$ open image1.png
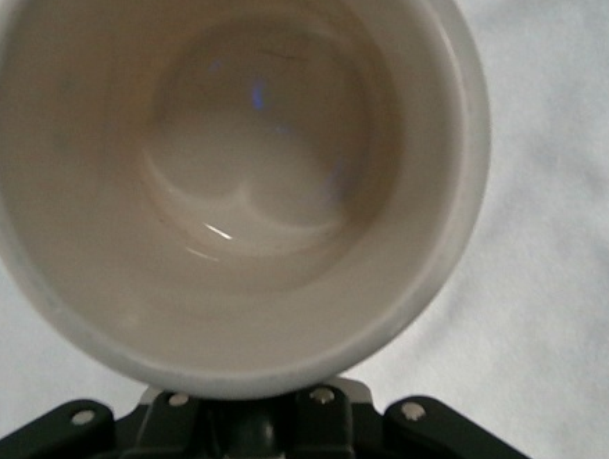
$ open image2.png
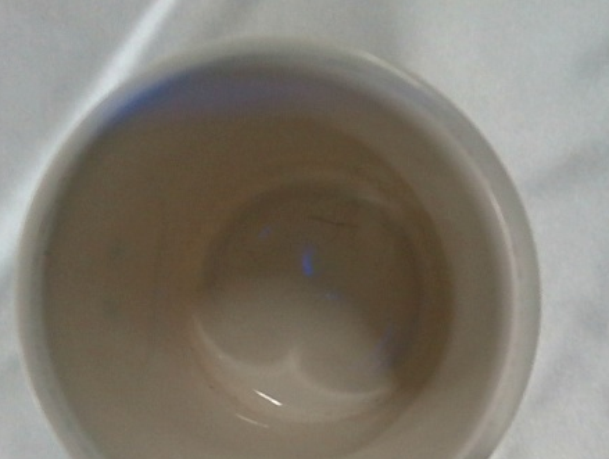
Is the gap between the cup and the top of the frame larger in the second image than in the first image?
yes

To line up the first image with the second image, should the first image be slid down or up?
down

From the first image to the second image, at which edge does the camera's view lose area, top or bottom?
bottom

